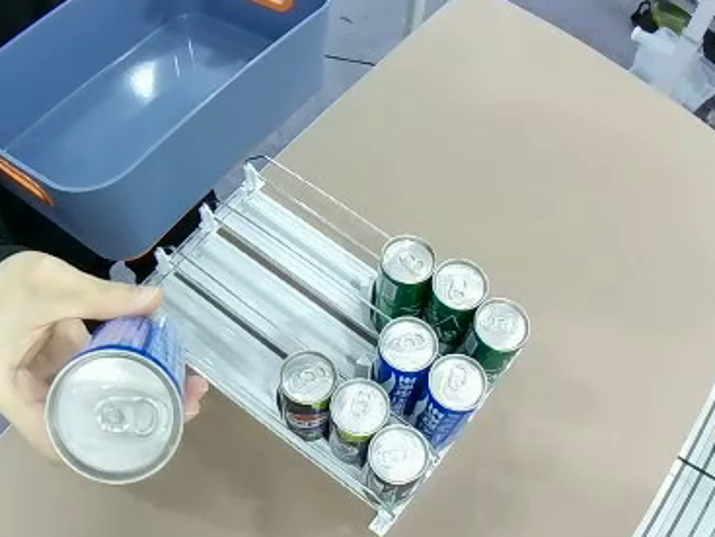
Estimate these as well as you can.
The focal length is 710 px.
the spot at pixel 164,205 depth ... 19.7 inches
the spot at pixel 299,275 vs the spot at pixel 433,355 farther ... the spot at pixel 299,275
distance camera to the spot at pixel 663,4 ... 94.6 inches
